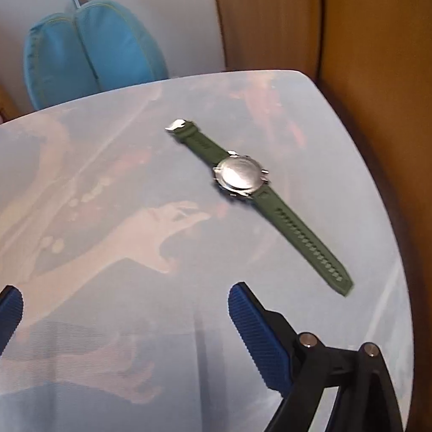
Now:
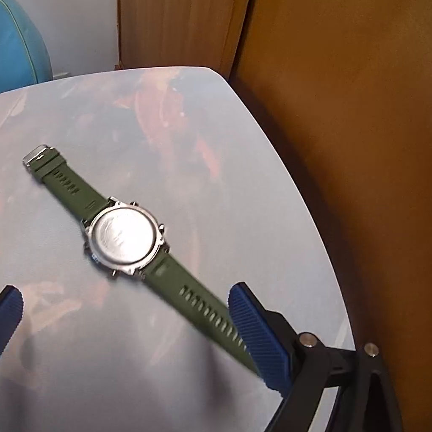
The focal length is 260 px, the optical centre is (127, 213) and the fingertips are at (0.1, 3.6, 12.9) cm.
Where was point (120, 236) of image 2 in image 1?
[238, 174]
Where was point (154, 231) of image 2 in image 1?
[259, 172]
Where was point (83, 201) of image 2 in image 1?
[212, 153]
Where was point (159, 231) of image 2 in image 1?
[262, 173]
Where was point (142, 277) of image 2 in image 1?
[251, 201]
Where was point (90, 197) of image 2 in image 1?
[217, 151]
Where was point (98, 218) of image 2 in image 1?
[223, 163]
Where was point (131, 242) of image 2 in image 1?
[245, 178]
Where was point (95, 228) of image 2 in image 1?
[221, 169]
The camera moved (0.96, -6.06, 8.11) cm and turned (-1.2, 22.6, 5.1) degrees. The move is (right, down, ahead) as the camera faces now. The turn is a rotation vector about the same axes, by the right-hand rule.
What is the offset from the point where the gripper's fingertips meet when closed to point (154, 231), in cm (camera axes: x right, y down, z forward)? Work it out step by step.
In image 1: (259, 172)
Lens distortion: too large to triangulate
Depth ≈ 16.1 cm
Right of the camera = (x − centre x) × depth ÷ focal length = (154 − 127) × 16.1 ÷ 260 = 1.7 cm
Down from the camera = (y − centre y) × depth ÷ focal length = (231 − 213) × 16.1 ÷ 260 = 1.1 cm
From the fingertips = (right, down, depth) − fingertips = (1.7, 1.1, 16.1) − (0.1, 3.6, 12.9) = (1.6, -2.5, 3.2) cm
Between the fingers? no
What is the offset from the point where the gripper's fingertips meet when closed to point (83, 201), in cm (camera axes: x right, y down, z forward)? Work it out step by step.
In image 1: (212, 153)
Lens distortion: too large to triangulate
Depth ≈ 17.6 cm
Right of the camera = (x − centre x) × depth ÷ focal length = (83 − 127) × 17.6 ÷ 260 = -3.0 cm
Down from the camera = (y − centre y) × depth ÷ focal length = (201 − 213) × 17.6 ÷ 260 = -0.8 cm
From the fingertips = (right, down, depth) − fingertips = (-3.0, -0.8, 17.6) − (0.1, 3.6, 12.9) = (-3.1, -4.4, 4.7) cm
Between the fingers? no
